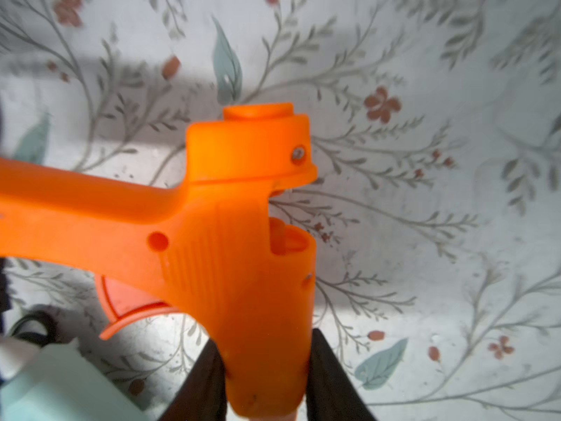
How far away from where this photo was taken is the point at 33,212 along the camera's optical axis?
5.7 centimetres

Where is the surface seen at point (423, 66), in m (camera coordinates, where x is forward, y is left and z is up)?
(0.102, -0.060, 0.057)

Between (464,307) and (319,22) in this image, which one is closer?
(319,22)

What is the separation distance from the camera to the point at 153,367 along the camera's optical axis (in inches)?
4.89

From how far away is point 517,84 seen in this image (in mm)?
105

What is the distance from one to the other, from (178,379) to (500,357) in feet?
0.554

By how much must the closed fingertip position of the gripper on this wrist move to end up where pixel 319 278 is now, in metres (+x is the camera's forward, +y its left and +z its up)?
(0.022, -0.023, 0.018)

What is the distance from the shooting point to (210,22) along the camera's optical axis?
96mm

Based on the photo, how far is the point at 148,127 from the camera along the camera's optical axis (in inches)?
4.06

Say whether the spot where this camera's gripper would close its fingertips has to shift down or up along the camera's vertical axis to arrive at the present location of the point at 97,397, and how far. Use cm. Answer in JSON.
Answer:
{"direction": "down", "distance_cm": 3.0}

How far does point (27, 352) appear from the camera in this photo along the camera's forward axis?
3.76 inches

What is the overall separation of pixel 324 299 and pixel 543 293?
107mm

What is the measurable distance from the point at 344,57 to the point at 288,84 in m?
0.026

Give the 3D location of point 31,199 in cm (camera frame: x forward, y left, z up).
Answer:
(5.7, 6.4, 0.3)

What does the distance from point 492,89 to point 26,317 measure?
0.240 m

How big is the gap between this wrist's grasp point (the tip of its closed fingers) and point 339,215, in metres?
0.059

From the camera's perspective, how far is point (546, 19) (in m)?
0.101

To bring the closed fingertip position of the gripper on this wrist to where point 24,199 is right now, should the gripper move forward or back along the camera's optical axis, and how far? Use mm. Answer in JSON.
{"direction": "back", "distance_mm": 39}

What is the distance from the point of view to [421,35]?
10.0 cm

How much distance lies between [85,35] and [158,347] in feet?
0.463

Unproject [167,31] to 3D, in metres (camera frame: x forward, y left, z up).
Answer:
(0.097, 0.048, 0.071)

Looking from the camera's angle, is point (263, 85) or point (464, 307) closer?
point (263, 85)

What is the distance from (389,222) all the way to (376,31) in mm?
77

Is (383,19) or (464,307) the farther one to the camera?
(464,307)

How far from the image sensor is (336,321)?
0.400 ft
